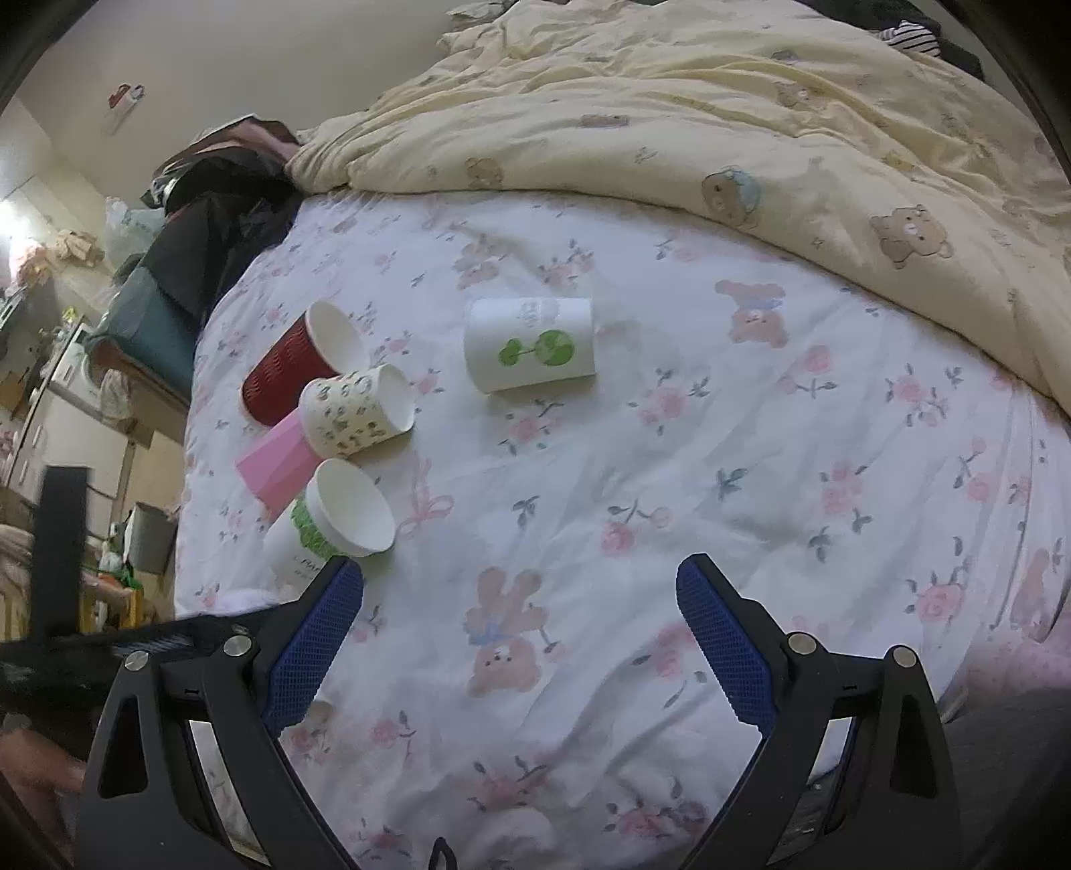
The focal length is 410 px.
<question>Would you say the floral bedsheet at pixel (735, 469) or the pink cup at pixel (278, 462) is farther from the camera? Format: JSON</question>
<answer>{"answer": "pink cup"}</answer>
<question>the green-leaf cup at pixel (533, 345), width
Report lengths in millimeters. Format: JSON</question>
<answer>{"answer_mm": 59}</answer>
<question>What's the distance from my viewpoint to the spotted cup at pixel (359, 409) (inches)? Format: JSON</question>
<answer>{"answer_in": 10.9}</answer>
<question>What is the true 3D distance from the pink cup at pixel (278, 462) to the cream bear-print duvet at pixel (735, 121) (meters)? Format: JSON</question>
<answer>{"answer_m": 0.552}</answer>
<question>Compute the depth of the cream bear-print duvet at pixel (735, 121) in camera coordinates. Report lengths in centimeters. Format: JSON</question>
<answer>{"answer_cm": 29.0}</answer>
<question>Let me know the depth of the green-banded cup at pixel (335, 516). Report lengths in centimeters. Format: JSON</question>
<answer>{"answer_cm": 23.2}</answer>
